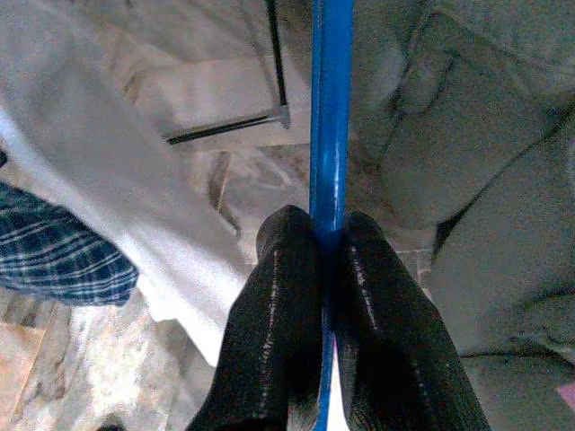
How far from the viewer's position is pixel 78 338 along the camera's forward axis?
0.738 metres

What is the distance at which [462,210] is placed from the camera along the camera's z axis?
1.813 feet

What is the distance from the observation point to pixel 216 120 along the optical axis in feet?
2.943

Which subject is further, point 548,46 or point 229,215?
point 229,215

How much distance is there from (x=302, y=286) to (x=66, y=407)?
854 mm

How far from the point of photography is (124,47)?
3.184 ft

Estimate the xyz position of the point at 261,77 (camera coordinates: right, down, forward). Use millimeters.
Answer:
(-68, -342, 929)

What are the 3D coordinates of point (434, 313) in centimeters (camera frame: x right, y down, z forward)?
(2.6, 1.8, 6.4)

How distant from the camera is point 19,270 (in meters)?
0.231

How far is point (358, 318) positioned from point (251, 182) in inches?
31.32

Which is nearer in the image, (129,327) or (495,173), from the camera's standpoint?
(495,173)

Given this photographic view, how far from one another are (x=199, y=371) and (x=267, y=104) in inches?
24.56

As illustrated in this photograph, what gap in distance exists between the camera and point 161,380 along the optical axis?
2.313 ft

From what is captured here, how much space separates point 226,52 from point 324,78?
0.972 m

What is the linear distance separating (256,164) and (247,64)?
285 millimetres

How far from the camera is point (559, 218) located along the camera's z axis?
0.336 meters

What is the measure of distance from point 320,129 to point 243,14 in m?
1.051

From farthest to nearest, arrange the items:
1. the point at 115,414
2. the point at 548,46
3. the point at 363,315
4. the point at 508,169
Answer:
the point at 115,414 → the point at 508,169 → the point at 548,46 → the point at 363,315

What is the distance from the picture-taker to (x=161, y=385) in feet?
2.304

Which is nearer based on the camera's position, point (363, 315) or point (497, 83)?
point (363, 315)

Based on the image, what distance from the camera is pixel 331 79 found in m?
0.079

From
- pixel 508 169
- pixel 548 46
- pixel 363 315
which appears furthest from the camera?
pixel 508 169

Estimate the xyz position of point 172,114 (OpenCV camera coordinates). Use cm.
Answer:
(-28.8, -24.2, 90.6)
